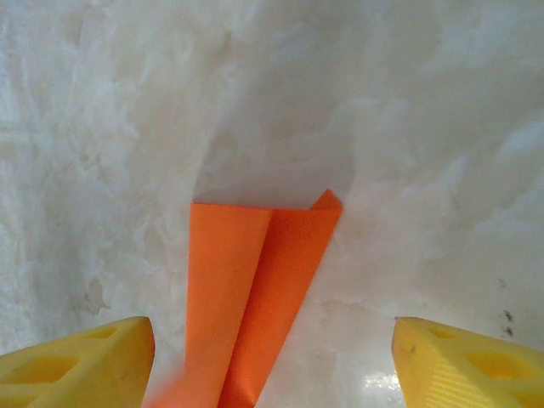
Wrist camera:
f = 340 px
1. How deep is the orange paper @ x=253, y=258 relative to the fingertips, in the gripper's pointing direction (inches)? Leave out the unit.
2.1
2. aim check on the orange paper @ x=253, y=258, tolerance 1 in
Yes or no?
Yes
